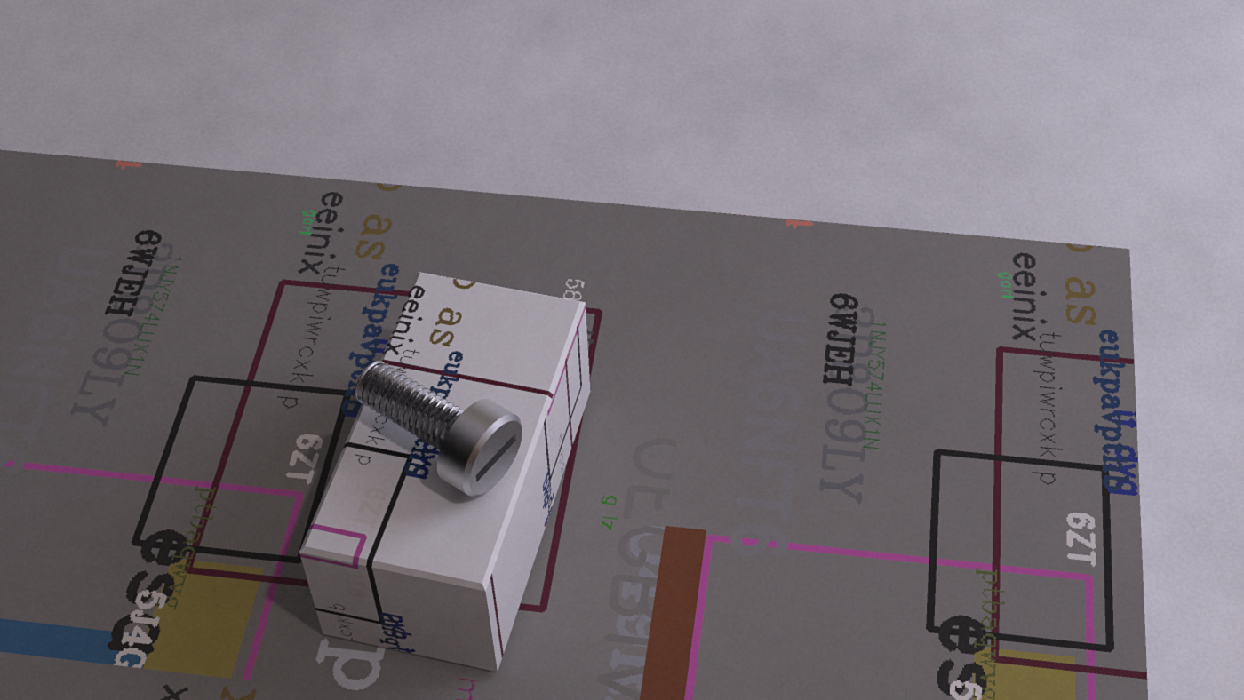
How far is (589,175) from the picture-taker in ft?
1.43

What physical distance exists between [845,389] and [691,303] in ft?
0.12

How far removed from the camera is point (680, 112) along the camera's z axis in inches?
17.61

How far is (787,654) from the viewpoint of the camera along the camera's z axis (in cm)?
32.0

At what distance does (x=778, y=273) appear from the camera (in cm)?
37.3

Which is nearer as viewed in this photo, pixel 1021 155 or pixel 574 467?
pixel 574 467

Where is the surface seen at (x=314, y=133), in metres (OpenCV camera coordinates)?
(-0.073, -0.052, 0.445)

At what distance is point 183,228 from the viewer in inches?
15.12

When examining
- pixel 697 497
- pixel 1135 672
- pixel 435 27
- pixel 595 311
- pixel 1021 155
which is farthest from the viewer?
pixel 435 27

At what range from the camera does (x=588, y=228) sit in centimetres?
38.2

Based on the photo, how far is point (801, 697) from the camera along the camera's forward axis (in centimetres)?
31.4

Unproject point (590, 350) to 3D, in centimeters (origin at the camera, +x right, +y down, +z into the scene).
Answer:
(-0.6, 0.0, 36.2)

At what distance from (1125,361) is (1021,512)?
42 mm

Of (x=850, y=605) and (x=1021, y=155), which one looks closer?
(x=850, y=605)

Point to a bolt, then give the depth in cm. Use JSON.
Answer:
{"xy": [446, 427], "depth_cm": 30.3}

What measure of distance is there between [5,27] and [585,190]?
159 mm

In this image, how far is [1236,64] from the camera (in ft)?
1.49
